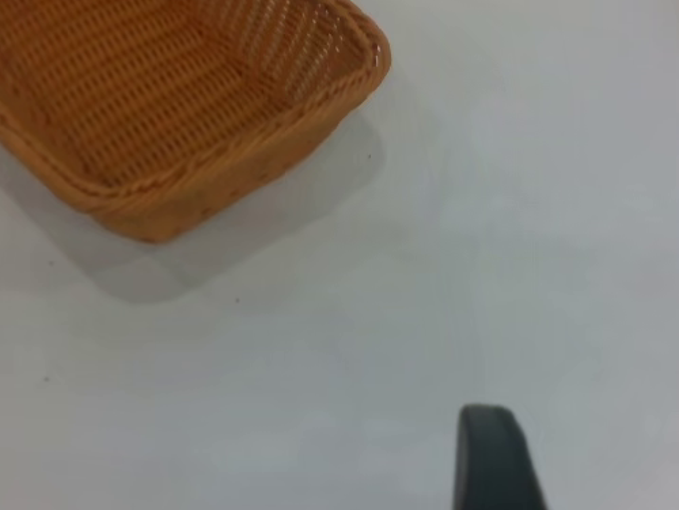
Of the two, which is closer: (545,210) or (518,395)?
(518,395)

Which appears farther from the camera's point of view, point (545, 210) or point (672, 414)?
point (545, 210)

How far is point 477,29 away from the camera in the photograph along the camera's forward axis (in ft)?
1.932

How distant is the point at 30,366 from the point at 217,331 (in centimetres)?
10.0

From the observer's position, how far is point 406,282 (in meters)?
0.483

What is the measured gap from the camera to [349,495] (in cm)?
42.0

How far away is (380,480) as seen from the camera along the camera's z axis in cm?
42.5

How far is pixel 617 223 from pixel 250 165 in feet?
0.770

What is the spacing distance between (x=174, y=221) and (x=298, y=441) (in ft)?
0.445

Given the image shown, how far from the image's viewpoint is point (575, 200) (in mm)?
523

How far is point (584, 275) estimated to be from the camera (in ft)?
1.630

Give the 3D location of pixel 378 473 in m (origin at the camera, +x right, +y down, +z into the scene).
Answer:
(0.020, 0.113, 0.427)

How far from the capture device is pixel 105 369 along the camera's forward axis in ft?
1.446

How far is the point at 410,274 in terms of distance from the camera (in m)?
0.487

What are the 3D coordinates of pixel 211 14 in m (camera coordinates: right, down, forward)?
(-0.086, -0.161, 0.555)

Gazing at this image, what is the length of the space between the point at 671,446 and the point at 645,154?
0.195 meters

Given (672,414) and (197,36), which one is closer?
(672,414)

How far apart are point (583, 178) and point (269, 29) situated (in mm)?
220

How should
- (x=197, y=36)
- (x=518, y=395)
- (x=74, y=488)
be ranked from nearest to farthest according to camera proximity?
1. (x=74, y=488)
2. (x=518, y=395)
3. (x=197, y=36)

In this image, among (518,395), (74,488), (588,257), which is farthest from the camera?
(588,257)

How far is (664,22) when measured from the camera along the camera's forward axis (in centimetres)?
60.7

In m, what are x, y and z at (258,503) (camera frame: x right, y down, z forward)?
(-0.040, 0.125, 0.414)

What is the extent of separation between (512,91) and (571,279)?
144 mm
